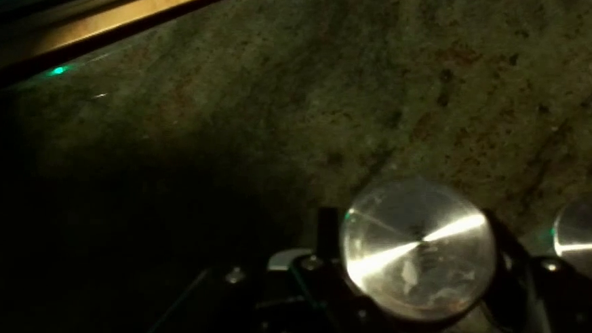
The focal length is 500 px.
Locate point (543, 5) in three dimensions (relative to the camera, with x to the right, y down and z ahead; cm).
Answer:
(17.1, -11.1, 34.3)

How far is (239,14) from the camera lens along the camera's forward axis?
1.106 ft

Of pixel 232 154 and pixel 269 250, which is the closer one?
pixel 269 250

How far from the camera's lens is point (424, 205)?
0.148 metres

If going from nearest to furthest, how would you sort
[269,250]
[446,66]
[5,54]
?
[269,250]
[446,66]
[5,54]

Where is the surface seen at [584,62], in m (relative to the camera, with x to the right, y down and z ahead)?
(0.189, -0.068, 0.324)

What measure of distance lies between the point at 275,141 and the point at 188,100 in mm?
60

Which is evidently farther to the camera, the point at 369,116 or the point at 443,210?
the point at 369,116

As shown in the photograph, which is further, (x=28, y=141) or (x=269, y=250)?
(x=28, y=141)

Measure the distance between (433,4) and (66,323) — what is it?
0.976ft

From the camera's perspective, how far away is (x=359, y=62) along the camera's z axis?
321mm

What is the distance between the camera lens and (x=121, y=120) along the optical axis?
30.1cm

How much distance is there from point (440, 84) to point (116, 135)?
20.0cm

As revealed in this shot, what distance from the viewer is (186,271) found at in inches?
10.33

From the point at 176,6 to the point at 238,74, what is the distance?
0.121 m

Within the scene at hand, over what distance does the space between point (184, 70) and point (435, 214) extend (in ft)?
0.714

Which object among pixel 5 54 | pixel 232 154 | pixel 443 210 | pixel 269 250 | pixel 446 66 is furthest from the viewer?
pixel 5 54

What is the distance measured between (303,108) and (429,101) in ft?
0.258

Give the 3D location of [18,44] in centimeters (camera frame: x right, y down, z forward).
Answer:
(-20.3, -8.9, 37.5)

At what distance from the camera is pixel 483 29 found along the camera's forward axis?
334mm

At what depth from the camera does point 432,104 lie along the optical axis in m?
0.308

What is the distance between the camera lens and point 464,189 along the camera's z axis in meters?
0.284

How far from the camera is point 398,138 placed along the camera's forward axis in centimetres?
29.8
